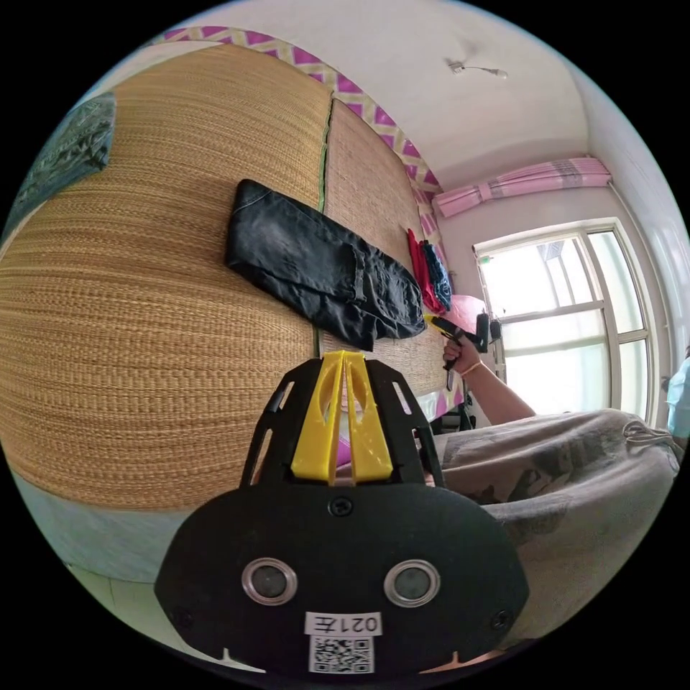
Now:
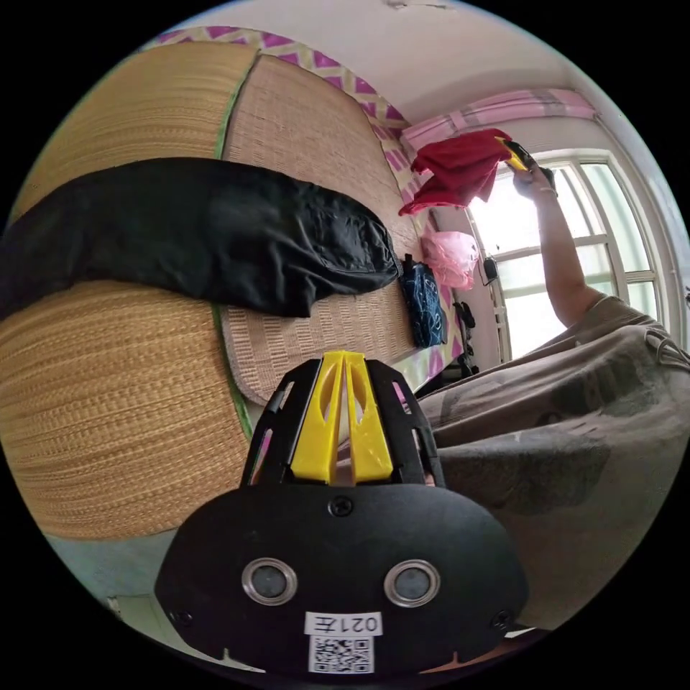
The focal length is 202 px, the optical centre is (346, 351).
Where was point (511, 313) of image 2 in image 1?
[509, 370]
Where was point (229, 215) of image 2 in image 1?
[329, 262]
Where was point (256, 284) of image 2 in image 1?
[343, 319]
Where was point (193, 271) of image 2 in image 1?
[307, 298]
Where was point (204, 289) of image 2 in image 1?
[312, 313]
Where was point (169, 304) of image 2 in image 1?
[284, 316]
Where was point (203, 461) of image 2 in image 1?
hidden
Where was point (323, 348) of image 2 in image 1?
hidden
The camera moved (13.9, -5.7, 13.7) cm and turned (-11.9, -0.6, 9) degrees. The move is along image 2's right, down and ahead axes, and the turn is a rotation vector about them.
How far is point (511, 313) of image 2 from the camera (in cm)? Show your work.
In image 1: (509, 370)
Lens distortion: too large to triangulate
Estimated depth ≈ 144.5 cm
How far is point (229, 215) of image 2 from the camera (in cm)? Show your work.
In image 1: (329, 262)
Lens distortion: too large to triangulate
Estimated depth ≈ 29.2 cm
